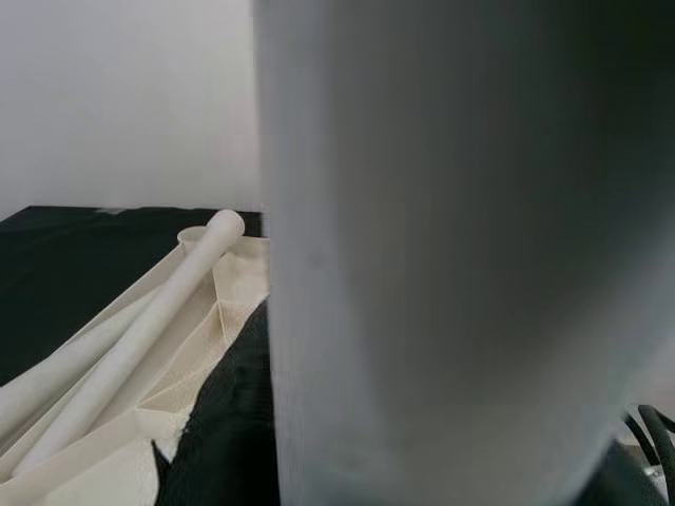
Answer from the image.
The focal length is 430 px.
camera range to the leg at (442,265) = 4.7 centimeters.
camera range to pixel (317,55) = 5.2 centimeters.
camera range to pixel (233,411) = 6.5 centimeters.
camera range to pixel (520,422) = 5.9 centimeters.
